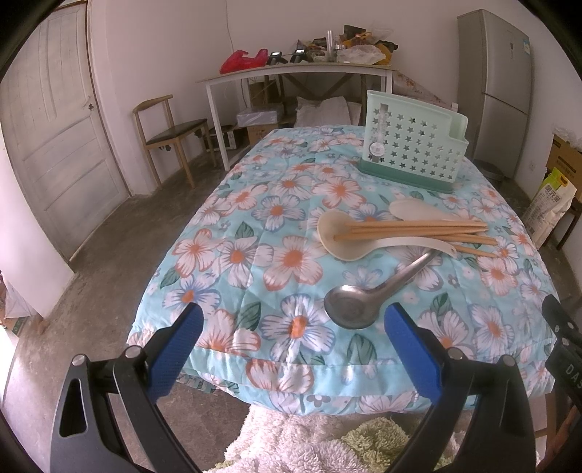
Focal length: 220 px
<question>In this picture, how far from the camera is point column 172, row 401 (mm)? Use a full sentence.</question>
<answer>Seen from the camera, point column 172, row 401 lies at a depth of 502 mm.</answer>
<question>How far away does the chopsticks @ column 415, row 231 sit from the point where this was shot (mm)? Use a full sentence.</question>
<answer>The distance from the camera to the chopsticks @ column 415, row 231 is 225 mm.</answer>
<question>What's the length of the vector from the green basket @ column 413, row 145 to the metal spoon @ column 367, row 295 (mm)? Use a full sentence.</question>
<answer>The actual distance between the green basket @ column 413, row 145 and the metal spoon @ column 367, row 295 is close to 245 mm.</answer>
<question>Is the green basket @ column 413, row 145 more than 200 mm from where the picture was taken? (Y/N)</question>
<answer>Y</answer>
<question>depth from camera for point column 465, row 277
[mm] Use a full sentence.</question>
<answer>Point column 465, row 277 lies at roughly 187 mm from the camera.</answer>
